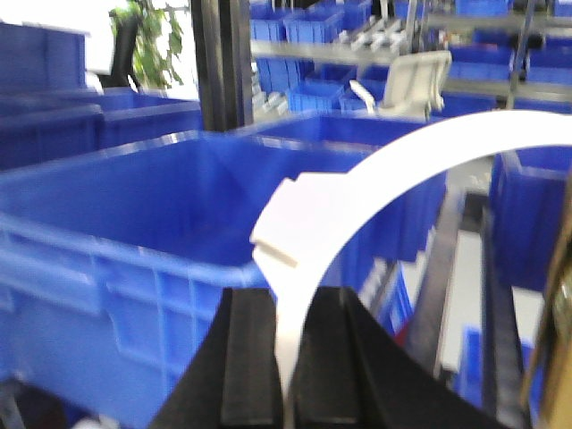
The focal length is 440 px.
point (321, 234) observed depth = 111 mm
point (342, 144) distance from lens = 1072 mm
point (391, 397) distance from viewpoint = 72 mm
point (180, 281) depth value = 281 mm
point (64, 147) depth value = 744 mm
